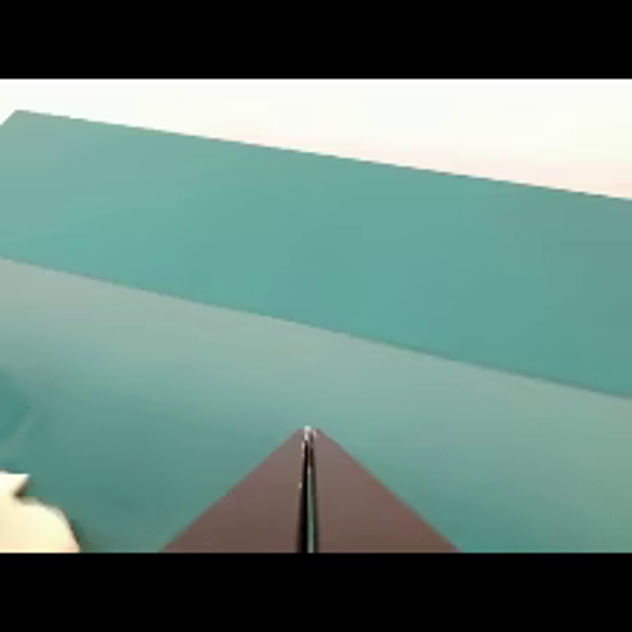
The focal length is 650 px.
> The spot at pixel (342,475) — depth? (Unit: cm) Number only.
13.8
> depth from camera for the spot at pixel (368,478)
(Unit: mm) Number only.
135
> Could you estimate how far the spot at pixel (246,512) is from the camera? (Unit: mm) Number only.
117
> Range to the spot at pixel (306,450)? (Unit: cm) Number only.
15.3
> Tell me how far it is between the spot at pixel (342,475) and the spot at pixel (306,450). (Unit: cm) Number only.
1.7
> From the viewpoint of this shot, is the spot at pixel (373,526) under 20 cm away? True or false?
true
